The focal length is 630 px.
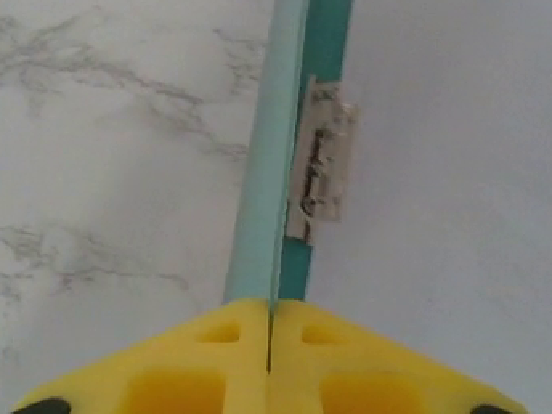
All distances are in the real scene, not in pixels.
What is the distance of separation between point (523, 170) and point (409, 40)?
102 millimetres

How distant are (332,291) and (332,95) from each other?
112 mm

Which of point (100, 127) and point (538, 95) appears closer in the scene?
point (538, 95)

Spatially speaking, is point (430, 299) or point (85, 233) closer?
point (430, 299)

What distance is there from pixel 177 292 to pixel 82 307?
0.177ft

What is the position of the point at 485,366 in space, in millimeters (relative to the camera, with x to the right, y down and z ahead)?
(93, 71, 289)

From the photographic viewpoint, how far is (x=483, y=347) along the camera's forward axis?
0.292 metres

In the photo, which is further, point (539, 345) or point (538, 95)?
point (538, 95)

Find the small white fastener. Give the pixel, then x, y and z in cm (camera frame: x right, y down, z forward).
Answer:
(326, 162), at (2.7, -2.4, 34.1)

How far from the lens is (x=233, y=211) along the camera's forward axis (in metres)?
0.344

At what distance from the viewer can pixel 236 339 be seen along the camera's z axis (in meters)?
0.082

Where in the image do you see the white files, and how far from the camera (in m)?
(539, 178), 0.314 m

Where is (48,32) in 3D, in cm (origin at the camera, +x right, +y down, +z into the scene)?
(-16.0, -12.2, 42.8)

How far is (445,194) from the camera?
322 mm

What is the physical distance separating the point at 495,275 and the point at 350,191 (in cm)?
8.2

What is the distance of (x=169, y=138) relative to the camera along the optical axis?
0.372 metres

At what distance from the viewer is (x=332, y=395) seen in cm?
7.3

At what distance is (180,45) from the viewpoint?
397 mm

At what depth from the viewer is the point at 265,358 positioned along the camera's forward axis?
7.5cm
